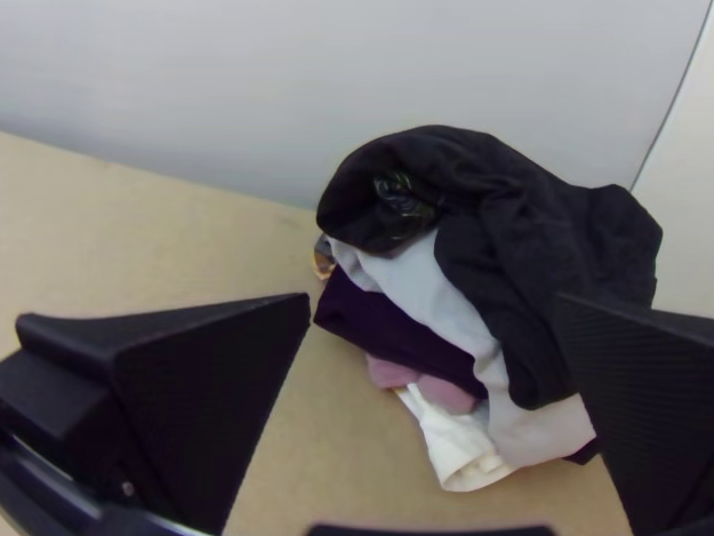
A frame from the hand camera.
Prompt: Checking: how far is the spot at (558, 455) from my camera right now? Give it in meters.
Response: I'd say 0.222 meters.

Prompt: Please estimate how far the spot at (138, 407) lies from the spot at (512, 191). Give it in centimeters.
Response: Around 22.2 centimeters.

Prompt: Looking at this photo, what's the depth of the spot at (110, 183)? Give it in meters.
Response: Estimated at 0.449 meters.

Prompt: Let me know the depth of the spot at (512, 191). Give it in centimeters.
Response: It's roughly 22.1 centimeters from the lens.

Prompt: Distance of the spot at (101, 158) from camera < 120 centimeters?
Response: yes

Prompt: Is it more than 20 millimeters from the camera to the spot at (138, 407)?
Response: yes

